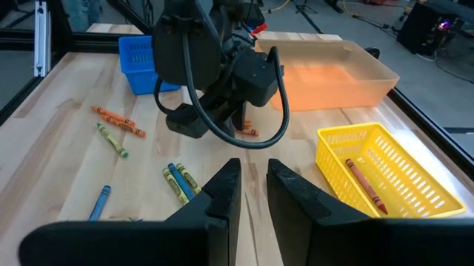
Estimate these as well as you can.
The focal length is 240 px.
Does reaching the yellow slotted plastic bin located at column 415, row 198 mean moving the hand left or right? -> right
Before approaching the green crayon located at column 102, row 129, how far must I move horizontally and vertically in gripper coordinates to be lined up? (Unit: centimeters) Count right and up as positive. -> [-21.8, -7.3]
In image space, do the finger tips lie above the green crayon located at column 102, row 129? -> no
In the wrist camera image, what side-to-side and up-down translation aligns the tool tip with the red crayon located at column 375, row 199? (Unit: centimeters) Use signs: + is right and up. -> [17.7, -14.1]
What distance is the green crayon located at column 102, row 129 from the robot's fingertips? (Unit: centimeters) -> 34.4
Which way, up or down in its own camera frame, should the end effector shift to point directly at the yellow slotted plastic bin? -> down
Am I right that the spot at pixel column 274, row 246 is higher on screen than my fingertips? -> no
